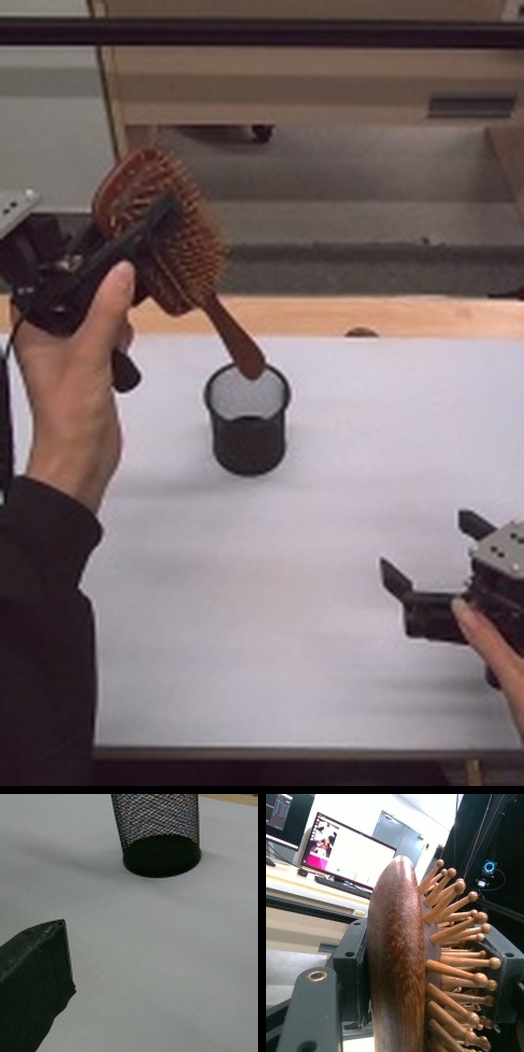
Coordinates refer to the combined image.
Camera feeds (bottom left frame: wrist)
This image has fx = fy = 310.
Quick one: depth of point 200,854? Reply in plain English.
From where the picture was taken, point 200,854 is about 0.314 m away.

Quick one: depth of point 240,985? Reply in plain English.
From where the picture was taken, point 240,985 is about 0.190 m away.

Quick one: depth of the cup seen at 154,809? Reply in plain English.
From where the picture was taken, the cup seen at 154,809 is about 0.260 m away.

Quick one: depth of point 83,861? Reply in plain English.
From where the picture was taken, point 83,861 is about 0.345 m away.

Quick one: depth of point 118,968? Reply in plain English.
From where the picture was taken, point 118,968 is about 0.219 m away.

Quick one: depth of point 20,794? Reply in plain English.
From where the picture was taken, point 20,794 is about 0.548 m away.

